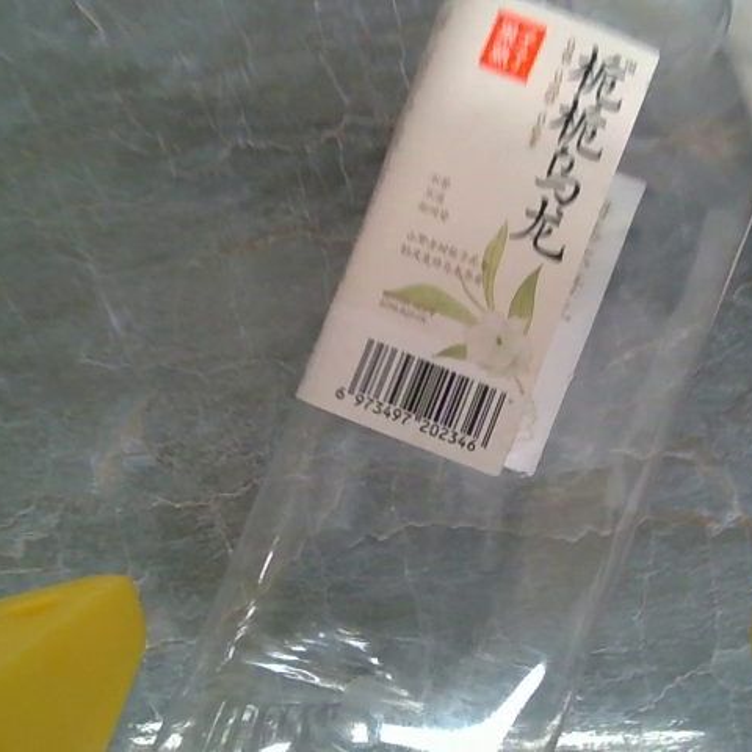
[INFO] the white flower label at (448, 312) along-axis distance ahead of gripper: 2.7 centimetres
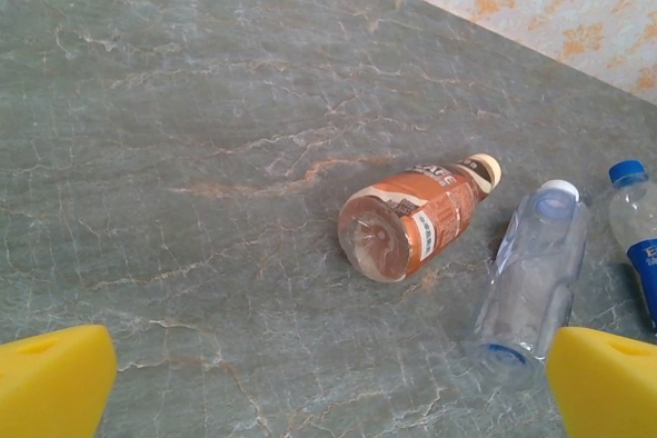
[INFO] the brown bottle at (400, 220) along-axis distance ahead of gripper: 14.1 centimetres
